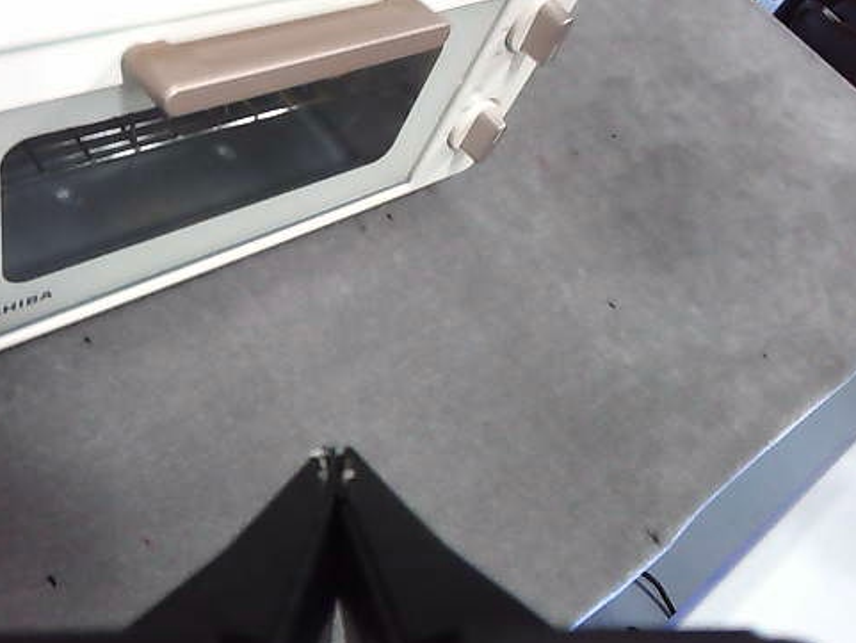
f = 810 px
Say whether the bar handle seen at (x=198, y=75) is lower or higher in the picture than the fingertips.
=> Higher
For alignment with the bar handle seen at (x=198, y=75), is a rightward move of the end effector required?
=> Nope
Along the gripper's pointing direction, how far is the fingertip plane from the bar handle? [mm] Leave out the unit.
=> 170
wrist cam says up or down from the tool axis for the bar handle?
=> up
